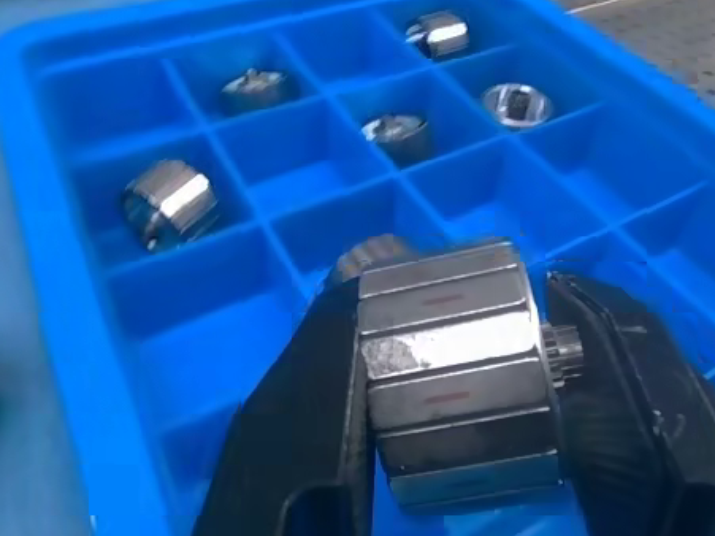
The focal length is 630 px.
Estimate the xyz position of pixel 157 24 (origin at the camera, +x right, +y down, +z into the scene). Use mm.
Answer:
(-79, -97, 248)

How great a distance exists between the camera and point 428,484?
2.96 inches

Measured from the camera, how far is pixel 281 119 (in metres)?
0.24

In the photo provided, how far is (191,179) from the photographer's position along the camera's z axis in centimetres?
21.3

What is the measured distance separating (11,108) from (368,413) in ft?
0.63

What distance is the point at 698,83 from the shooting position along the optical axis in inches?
12.84

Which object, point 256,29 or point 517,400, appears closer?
point 517,400

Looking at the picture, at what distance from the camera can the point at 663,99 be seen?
0.714 ft

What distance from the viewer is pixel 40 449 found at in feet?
0.60

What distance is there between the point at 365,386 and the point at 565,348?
0.079ft

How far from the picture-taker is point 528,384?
0.07 metres

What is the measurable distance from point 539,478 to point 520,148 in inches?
6.77

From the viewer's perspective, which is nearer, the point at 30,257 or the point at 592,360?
the point at 592,360

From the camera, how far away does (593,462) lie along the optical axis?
69mm

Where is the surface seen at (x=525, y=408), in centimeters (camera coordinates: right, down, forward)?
(1.9, 1.6, 7.1)

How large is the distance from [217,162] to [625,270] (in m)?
0.14

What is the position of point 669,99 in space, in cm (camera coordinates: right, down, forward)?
(11.3, -6.1, 21.7)

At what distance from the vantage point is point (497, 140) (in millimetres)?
229

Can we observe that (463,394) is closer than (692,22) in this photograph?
Yes

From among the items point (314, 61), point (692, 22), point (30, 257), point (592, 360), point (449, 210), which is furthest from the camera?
point (692, 22)

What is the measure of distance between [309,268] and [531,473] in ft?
0.49

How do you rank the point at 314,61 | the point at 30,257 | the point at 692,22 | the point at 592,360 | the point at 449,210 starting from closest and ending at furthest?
the point at 592,360
the point at 30,257
the point at 449,210
the point at 314,61
the point at 692,22

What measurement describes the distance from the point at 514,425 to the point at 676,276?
178mm
